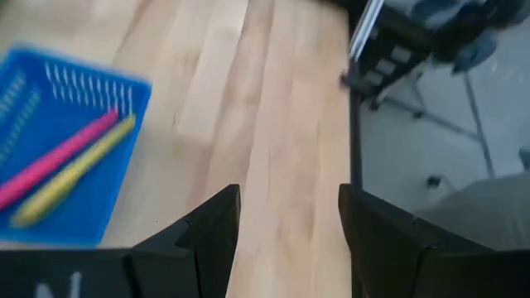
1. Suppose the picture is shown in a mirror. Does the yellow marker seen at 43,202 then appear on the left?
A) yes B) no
B)
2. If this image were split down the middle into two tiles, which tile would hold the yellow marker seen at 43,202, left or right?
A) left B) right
A)
